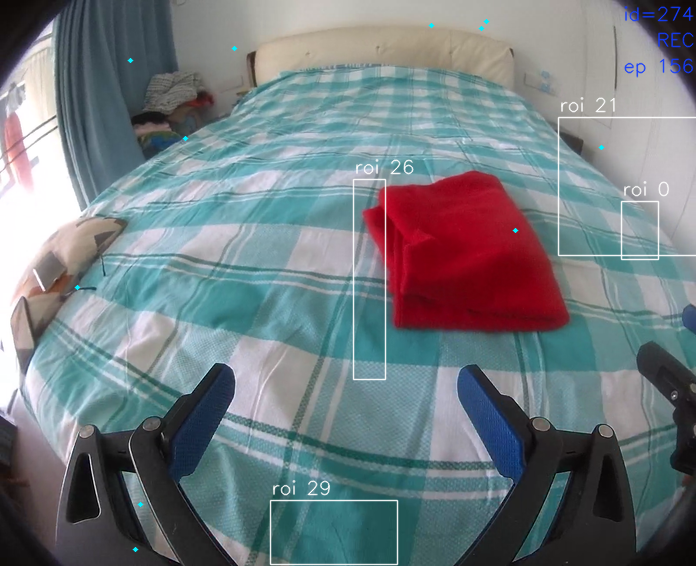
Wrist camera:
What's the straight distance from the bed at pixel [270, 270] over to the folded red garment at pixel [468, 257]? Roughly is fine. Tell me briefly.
The distance is about 21 centimeters.
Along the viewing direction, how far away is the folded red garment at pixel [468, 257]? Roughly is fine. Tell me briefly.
Approximately 23 centimeters.
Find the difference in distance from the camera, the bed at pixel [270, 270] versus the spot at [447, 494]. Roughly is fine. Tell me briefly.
The bed at pixel [270, 270] sits 17 centimeters further back.
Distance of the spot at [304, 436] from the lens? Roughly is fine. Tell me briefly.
17 centimeters, roughly.
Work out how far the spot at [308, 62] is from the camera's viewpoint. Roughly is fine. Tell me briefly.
Approximately 118 centimeters.
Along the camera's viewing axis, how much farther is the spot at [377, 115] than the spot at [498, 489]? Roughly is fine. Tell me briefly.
The spot at [377, 115] is farther by 73 centimeters.
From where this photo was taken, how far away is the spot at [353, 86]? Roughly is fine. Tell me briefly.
110 centimeters.
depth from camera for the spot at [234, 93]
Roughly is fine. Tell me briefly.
About 156 centimeters.
